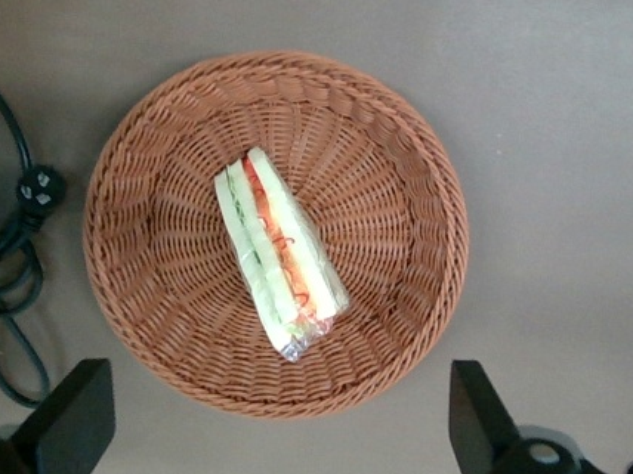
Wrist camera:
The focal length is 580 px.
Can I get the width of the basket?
289mm.
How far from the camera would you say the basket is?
459mm.
